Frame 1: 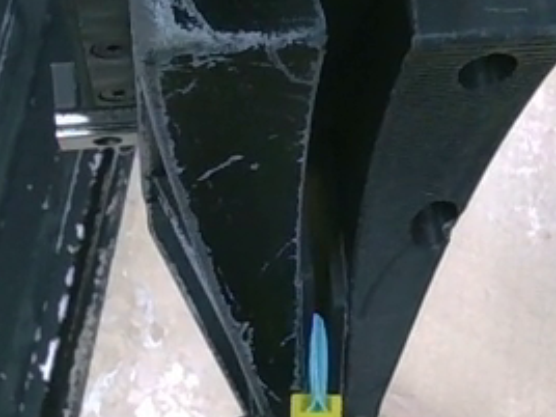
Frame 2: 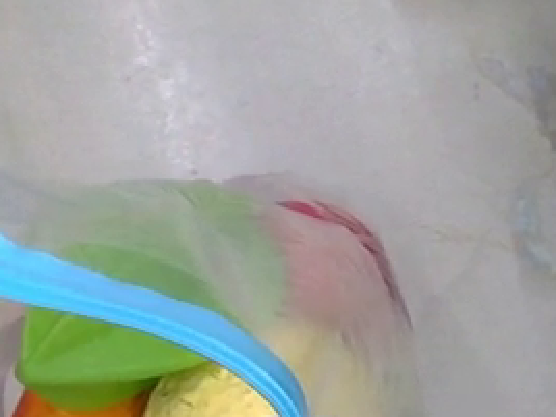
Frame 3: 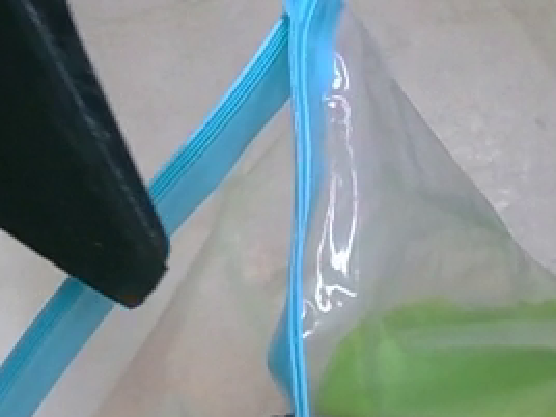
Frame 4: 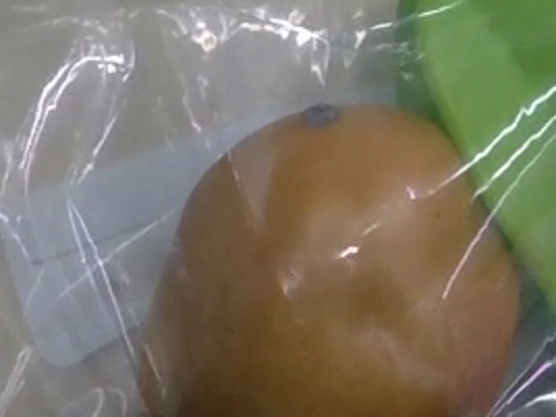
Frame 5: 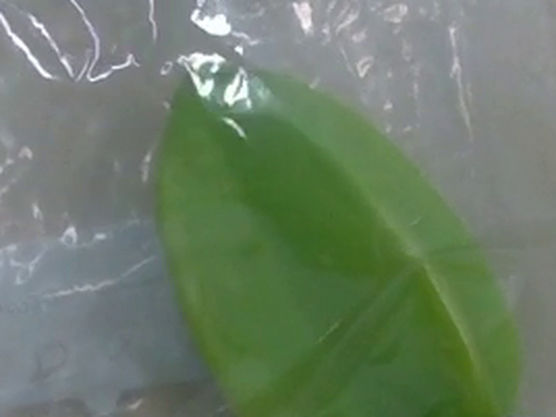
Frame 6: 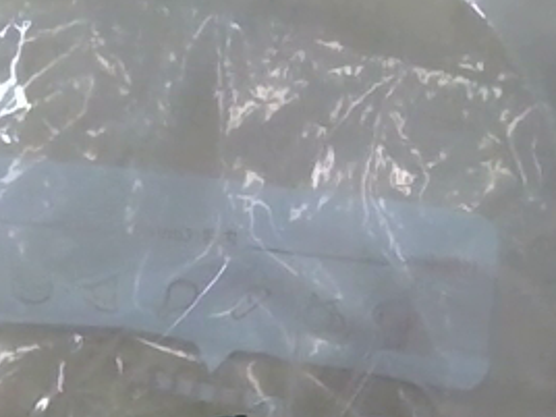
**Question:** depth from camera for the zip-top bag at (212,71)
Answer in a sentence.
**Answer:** It's 19.9cm away.

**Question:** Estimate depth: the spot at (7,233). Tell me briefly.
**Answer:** Maybe 19.6cm.

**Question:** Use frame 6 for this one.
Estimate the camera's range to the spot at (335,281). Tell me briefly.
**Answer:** Somewhere near 19.7cm.

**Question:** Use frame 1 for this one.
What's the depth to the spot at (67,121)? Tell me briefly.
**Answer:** 18.2cm or so.

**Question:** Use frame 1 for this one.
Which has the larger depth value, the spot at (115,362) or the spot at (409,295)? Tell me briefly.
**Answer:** The spot at (115,362), I'd say.

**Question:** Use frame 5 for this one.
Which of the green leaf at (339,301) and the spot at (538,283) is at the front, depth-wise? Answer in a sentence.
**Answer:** It looks like the green leaf at (339,301) is nearer.

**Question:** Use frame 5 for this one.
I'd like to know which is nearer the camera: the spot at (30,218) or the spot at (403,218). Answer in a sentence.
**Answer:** The spot at (403,218) is nearer the lens.

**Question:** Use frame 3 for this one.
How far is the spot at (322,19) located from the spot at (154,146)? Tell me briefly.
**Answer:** Roughly 25.1cm.

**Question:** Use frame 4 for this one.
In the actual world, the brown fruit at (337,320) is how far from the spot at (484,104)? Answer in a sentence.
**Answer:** The distance is about 4.6cm.

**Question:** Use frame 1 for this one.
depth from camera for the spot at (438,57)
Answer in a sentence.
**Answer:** It's about 10.9cm away.

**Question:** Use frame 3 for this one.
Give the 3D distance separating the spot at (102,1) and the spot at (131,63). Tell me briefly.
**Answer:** Around 4.3cm, point to point.

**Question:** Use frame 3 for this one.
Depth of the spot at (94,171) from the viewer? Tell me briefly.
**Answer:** 13.6cm, roughly.

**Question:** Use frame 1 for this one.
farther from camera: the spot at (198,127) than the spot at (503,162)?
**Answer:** No

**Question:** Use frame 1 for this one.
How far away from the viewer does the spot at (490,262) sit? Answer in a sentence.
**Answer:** The spot at (490,262) sits about 37.1cm away.

